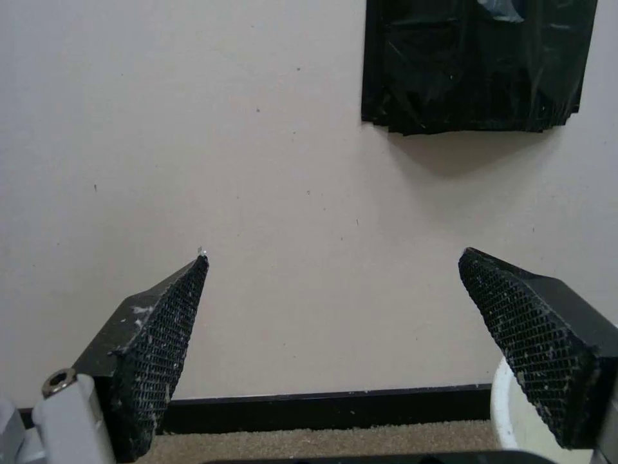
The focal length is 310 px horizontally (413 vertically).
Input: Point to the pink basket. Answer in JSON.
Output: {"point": null}
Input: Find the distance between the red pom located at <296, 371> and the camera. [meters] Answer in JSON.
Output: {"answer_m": null}
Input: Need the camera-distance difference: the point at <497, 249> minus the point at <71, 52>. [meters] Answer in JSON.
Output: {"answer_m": 0.070}
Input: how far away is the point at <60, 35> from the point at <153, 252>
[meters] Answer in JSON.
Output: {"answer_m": 0.264}
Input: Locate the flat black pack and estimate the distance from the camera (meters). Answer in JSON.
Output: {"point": [477, 64], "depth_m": 0.403}
